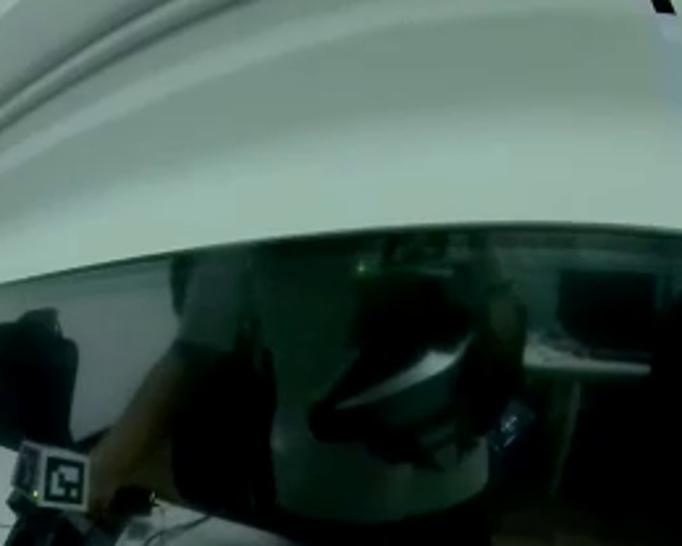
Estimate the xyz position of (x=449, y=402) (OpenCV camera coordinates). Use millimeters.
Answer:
(40, 43, 144)

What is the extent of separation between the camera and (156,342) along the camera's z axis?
0.167 m

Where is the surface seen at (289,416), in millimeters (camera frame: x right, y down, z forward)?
(-18, 56, 154)

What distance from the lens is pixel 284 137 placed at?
2.076 ft

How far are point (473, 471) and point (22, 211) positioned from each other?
1.032m

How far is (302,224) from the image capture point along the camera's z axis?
0.613 m

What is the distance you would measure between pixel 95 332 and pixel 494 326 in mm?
176

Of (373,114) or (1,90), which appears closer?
(373,114)

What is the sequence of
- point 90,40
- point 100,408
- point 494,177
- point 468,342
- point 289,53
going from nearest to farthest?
point 468,342
point 100,408
point 494,177
point 289,53
point 90,40

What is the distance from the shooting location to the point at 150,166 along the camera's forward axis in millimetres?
683

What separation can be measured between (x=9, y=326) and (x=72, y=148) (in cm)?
72.2

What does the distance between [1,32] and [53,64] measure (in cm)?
15.3

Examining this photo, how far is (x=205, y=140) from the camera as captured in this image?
2.175ft

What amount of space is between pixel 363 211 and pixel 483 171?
16.6 centimetres

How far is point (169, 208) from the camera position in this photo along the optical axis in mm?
666

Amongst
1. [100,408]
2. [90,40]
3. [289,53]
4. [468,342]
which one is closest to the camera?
[468,342]

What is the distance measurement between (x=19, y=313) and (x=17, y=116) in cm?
96.1

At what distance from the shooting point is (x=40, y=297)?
184 millimetres

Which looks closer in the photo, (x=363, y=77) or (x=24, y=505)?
(x=24, y=505)

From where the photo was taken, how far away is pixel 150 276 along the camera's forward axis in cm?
16.9

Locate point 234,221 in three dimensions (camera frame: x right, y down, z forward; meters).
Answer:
(-0.161, -0.085, 0.636)

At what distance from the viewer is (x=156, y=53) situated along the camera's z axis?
0.709 m

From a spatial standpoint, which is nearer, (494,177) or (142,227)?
(494,177)
